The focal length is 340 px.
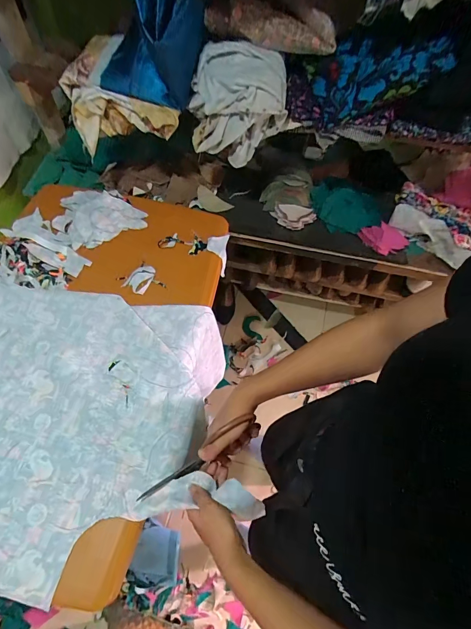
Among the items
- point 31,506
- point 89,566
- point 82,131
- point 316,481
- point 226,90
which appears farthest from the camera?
point 89,566

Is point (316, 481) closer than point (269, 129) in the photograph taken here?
Yes

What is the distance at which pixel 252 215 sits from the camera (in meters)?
0.931

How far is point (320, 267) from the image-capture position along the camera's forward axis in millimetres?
1075

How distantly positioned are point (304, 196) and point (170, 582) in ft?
3.879

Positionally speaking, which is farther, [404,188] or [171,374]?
[404,188]

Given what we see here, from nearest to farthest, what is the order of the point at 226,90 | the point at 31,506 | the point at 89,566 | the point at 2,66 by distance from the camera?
the point at 31,506
the point at 226,90
the point at 2,66
the point at 89,566

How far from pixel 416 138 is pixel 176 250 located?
0.548 meters

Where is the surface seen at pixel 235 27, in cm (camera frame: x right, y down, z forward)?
(-0.3, -55.3, 67.2)

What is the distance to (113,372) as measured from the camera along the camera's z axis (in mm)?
565

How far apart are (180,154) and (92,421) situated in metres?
0.848

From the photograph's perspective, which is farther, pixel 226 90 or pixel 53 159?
pixel 53 159

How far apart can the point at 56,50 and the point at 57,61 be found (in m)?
0.149

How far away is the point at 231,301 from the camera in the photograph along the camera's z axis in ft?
4.765

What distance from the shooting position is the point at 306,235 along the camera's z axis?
2.991 ft

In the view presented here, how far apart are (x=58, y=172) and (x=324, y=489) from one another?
104.5cm

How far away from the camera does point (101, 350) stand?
0.581 meters

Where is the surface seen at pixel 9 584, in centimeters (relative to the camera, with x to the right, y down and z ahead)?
(-29.9, 35.7, 42.2)

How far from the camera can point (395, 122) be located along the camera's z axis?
2.313ft

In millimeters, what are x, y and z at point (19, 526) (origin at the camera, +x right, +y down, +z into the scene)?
(-306, 301, 456)

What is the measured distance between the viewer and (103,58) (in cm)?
72.8

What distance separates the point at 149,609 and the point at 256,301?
3.715ft

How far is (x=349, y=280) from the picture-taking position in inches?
43.66
